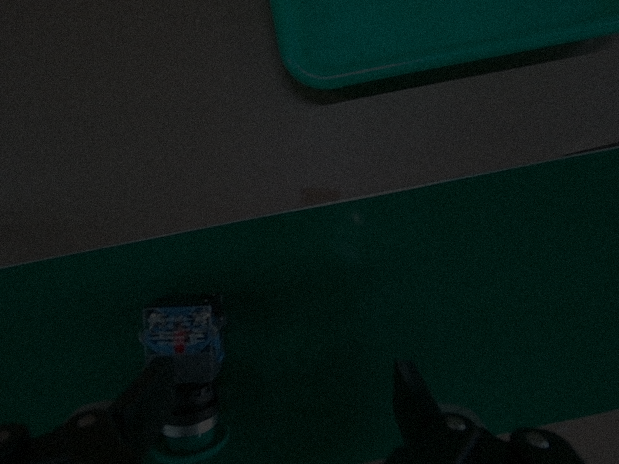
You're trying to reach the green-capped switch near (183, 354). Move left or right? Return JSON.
{"value": "left"}

